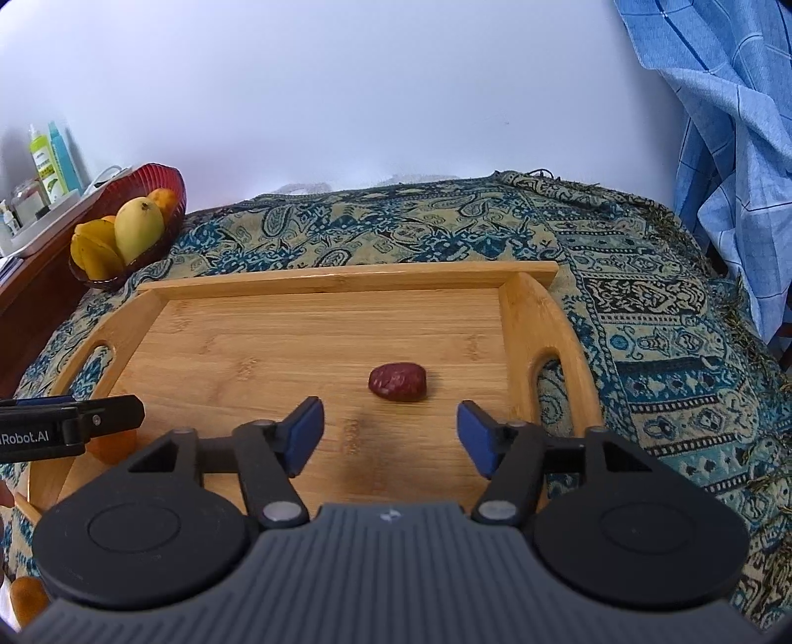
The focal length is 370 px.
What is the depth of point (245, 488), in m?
0.063
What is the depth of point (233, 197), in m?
0.609
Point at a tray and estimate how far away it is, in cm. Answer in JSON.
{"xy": [213, 354], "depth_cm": 24.6}
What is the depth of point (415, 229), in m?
0.357
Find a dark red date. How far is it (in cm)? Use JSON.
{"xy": [397, 381], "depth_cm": 18.7}
